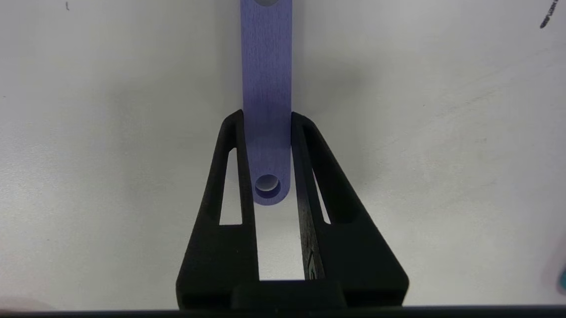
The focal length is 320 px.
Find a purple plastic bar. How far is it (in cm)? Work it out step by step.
Location: (267, 21)
Edge pixels: (243, 84), (290, 84)
Apparent size = 290 - 243 = 47 px
Real size ~ 1.6 cm
Depth = focal length * real size / apparent size = 320 * 1.6 / 47 = 10.9 cm
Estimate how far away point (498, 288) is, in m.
0.159
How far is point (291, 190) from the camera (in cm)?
13.7
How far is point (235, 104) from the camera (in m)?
0.128
